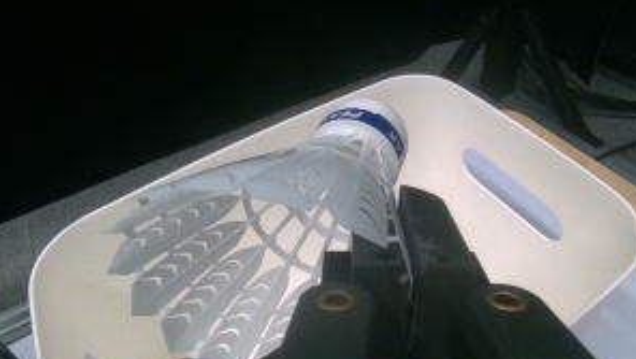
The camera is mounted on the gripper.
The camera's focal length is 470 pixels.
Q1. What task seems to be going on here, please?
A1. Moving a shuttlecock into or out of a container

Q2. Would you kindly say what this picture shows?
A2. It shows a black gripper grasping a white shuttlecock above a pale, open container.

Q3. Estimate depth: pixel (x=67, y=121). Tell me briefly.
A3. Pixel (x=67, y=121) is at a depth of 111.1 centimeters.

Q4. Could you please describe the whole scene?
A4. A black gripper holds a white plastic shuttlecock with a blue band by its skirt, over a cream-coloured container with rounded corners and a slot-shaped handle hole. The background is mostly very dark, with some black stand-like legs visible at the upper right.

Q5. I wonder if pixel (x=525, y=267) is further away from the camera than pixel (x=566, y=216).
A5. yes

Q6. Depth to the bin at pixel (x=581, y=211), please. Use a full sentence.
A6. The distance from the camera to the bin at pixel (x=581, y=211) comes out to 23.5 centimeters.

